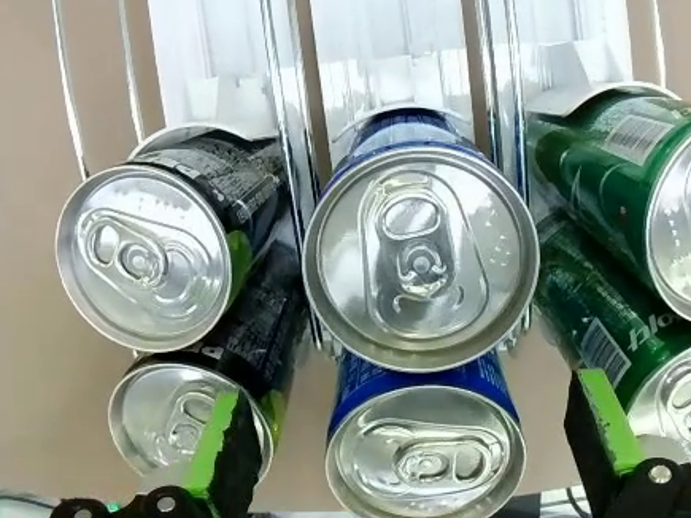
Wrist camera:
> Is point x=490, y=498 more in the foreground than point x=73, y=105? Answer yes or no.
Yes
> Looking at this photo, is point x=123, y=342 farther from the camera than point x=73, y=89? Answer yes or no.
No
> Say the depth of point x=385, y=38. Measure in millimetres.
232
> What's the distance to point x=633, y=30 from the camera position in millimetres?
226
> How far does point x=359, y=83 lie from the point of view of this shot in millimetres?
238
> If I drew a straight line from point x=73, y=89 to point x=633, y=30, how long would it be in millimetres?
269
